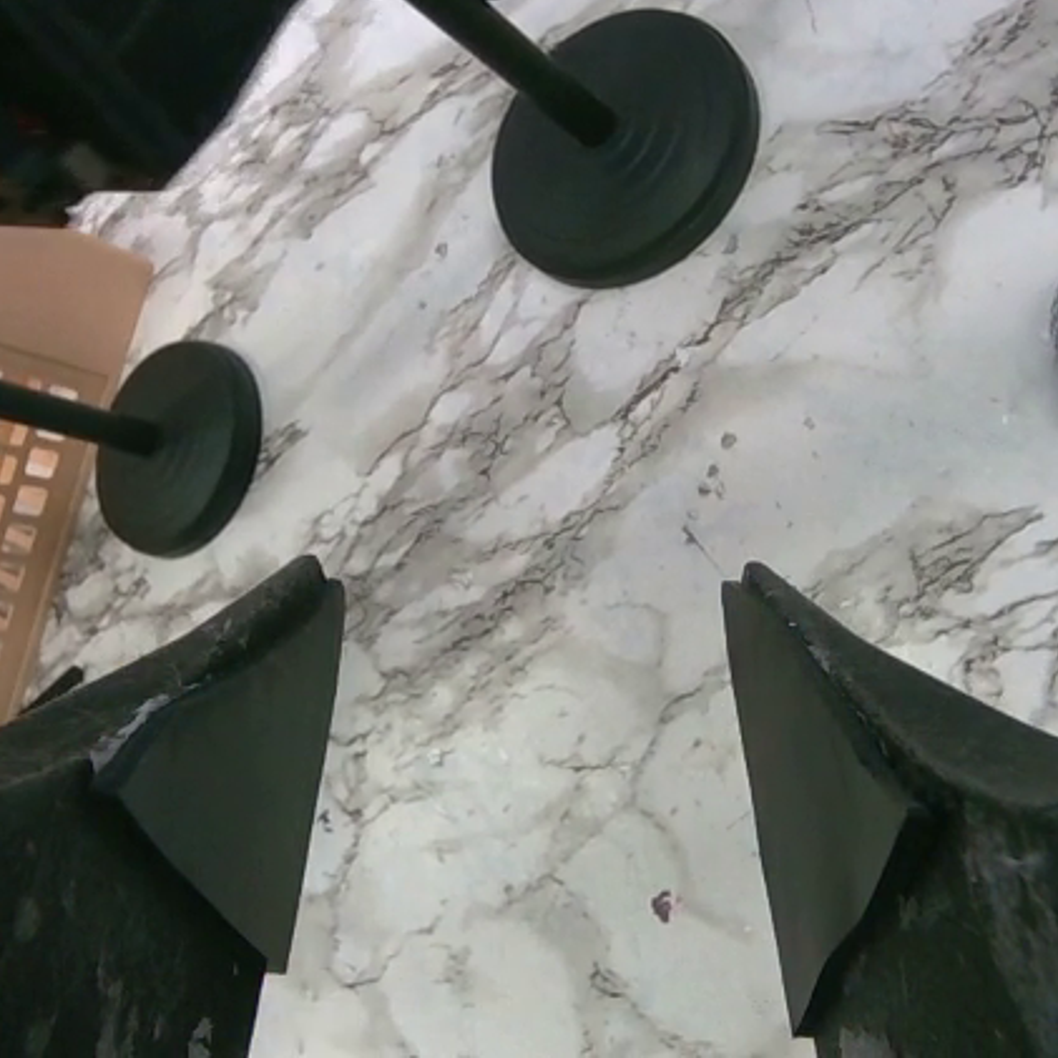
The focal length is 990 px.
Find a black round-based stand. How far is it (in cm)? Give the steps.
Pixel: (601, 214)
Opposite edges: (537, 264), (718, 32)
Apparent size = sqrt((718 - 537)^2 + (264 - 32)^2) = 294 px
Actual size ≈ 10.8 cm
Distance from the camera = focal length * actual size / apparent size = 990 * 10.8 / 294 = 36.4 cm
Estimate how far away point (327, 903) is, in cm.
39.0
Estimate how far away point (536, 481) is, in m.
0.380
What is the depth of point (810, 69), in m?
0.356
